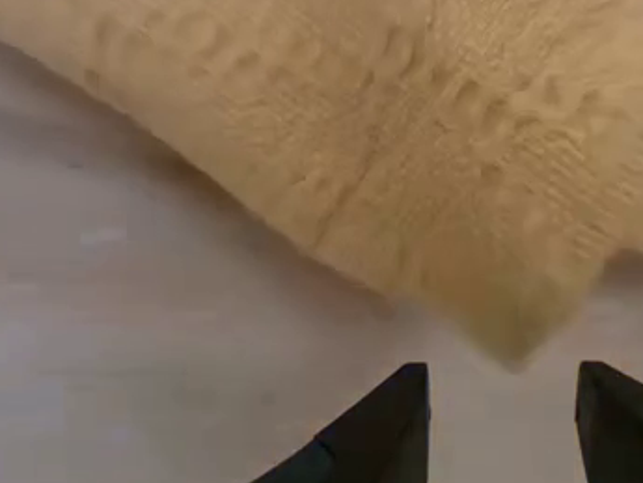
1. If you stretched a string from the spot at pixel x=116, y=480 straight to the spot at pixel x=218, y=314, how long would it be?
Somewhere around 4.5 centimeters.
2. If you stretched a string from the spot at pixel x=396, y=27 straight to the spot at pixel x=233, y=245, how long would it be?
Somewhere around 7.3 centimeters.
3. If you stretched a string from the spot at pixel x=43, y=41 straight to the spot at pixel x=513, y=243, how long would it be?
Somewhere around 10.5 centimeters.
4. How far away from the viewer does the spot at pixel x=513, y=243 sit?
Somewhere near 10.7 centimeters.
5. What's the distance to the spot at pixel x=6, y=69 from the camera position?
The depth is 15.4 centimeters.
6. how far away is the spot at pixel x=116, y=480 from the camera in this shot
Maybe 14.6 centimeters.
